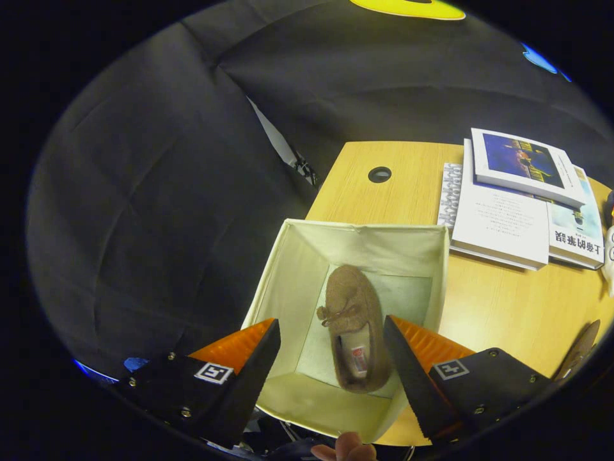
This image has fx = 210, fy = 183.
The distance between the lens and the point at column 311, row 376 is 28 centimeters.
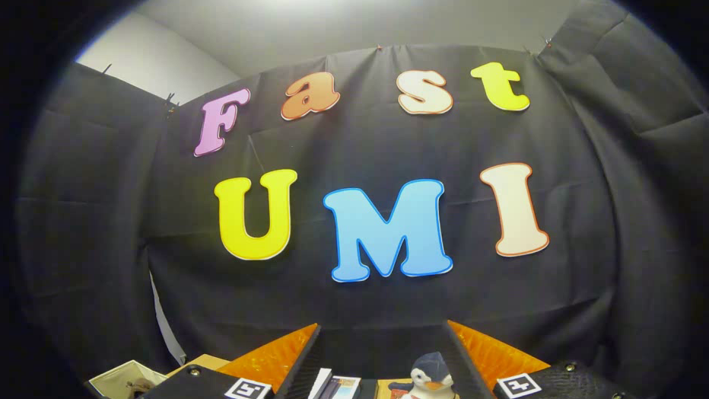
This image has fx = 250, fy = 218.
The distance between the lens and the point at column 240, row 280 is 73 centimeters.
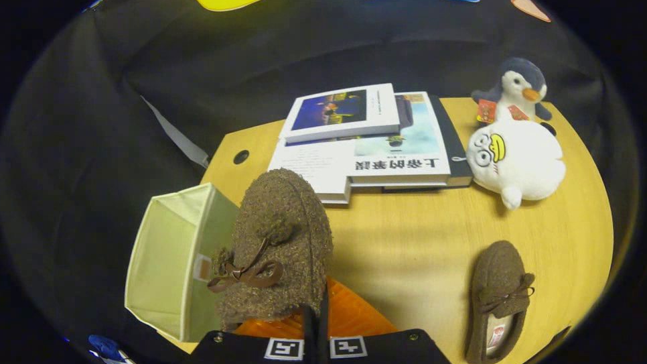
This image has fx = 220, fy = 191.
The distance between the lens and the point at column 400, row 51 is 45 centimeters.
